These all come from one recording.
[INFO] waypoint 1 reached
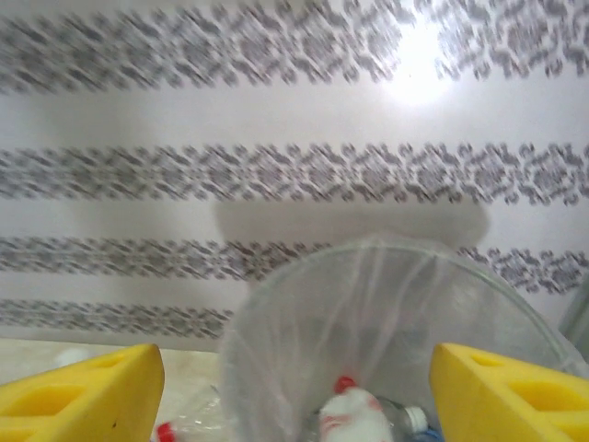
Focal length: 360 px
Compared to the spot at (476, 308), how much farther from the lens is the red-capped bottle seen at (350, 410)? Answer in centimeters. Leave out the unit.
7.0
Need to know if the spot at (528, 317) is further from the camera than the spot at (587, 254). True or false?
False.
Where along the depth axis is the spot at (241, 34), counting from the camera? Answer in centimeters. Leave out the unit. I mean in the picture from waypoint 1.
33.7
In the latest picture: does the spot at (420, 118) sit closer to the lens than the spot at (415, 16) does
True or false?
False.
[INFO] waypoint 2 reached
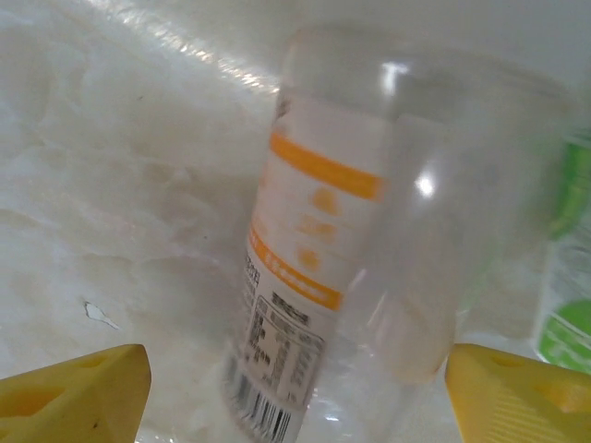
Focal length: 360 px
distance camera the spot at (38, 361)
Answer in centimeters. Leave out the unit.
15.5
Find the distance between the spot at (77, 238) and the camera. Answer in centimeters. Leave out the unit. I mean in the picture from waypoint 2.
13.0
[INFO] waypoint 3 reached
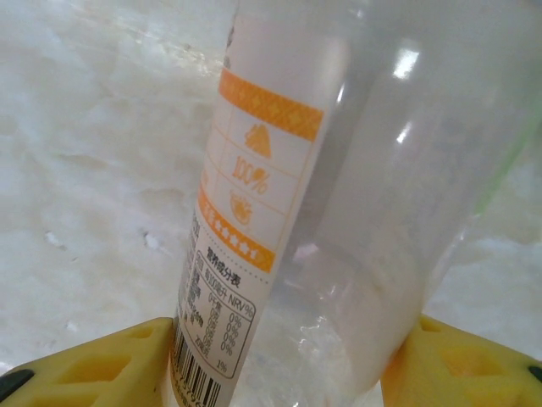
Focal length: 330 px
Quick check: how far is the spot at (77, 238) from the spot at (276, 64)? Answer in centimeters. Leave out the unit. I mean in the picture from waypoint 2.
9.3
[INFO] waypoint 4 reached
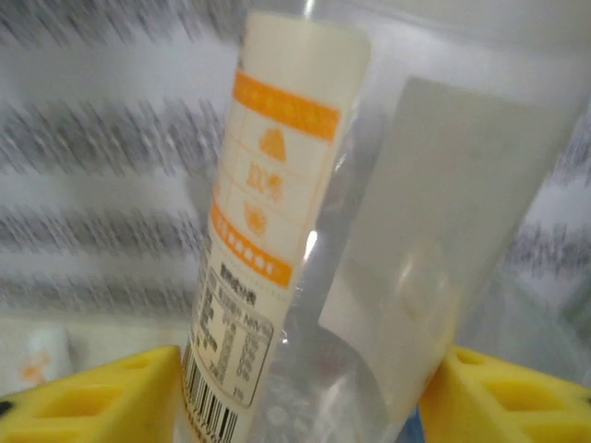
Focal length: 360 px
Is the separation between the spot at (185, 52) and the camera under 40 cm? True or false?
True.
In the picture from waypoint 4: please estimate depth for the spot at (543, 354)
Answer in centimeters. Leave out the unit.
25.1
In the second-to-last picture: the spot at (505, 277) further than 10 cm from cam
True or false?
True.
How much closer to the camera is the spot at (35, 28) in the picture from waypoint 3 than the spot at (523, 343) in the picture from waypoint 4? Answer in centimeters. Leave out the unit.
13.9
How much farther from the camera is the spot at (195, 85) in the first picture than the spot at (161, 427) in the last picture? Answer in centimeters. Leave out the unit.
28.9
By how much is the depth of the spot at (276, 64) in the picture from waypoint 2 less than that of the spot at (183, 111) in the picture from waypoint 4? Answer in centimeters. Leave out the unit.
23.6
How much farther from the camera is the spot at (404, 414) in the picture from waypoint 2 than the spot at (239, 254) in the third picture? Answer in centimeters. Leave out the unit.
9.7
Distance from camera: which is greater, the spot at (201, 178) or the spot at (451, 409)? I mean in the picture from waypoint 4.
spot at (201, 178)
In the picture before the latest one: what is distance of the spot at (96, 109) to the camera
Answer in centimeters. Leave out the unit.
13.6
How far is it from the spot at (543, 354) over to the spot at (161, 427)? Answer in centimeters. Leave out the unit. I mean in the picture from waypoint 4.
27.0
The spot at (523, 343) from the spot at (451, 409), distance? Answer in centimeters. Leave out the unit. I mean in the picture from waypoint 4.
24.1
